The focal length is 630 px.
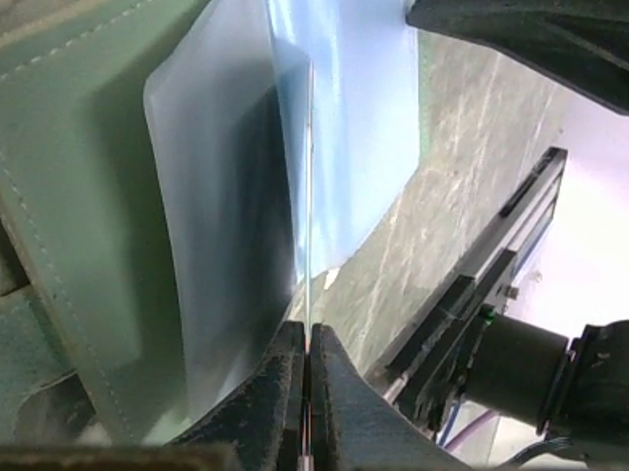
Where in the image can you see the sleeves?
(333, 81)

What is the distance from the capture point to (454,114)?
0.288 m

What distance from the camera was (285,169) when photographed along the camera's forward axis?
15.8 centimetres

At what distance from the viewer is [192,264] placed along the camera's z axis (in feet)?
0.426

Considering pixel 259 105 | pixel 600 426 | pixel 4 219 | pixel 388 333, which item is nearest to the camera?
pixel 4 219

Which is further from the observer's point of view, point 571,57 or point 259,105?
point 571,57

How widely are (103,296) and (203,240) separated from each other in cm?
2.6

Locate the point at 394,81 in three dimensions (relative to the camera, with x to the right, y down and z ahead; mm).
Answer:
(24, -46, 192)

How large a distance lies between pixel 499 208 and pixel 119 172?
14.13 inches

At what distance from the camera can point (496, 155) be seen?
0.384 meters

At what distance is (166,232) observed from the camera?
0.125 meters

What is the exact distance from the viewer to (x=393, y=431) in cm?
8.3

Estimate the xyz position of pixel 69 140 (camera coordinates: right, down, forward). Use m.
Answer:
(-0.038, -0.015, 0.099)

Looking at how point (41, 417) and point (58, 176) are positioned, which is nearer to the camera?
point (58, 176)

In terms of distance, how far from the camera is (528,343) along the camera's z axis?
40.3 centimetres

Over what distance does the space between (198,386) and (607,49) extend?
138 millimetres

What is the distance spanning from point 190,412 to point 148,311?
0.102 ft

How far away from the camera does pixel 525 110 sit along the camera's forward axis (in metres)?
0.415
